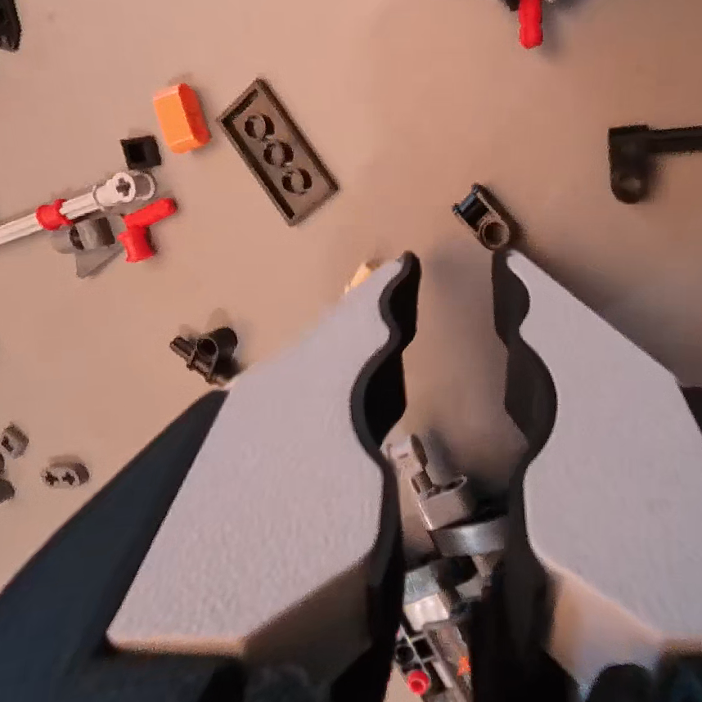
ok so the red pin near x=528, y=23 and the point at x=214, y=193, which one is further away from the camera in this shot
the point at x=214, y=193
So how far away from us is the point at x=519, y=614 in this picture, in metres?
roughly 0.077 m
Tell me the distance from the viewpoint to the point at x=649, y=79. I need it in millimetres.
roughly 124 mm
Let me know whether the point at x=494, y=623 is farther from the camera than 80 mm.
yes
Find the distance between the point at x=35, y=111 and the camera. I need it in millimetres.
roughly 198 mm
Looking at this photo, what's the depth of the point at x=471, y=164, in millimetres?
roughly 146 mm
